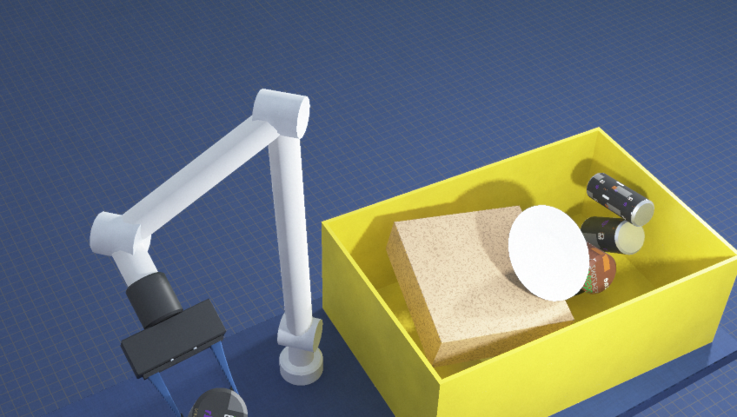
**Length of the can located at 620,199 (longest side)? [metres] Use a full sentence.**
Taking its longest dimension, the can located at 620,199 measures about 0.13 m.

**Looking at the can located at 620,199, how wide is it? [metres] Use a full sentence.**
The can located at 620,199 has a width of 0.05 m.

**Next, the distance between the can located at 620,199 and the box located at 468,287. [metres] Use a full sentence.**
The distance from the can located at 620,199 to the box located at 468,287 is 0.35 m.

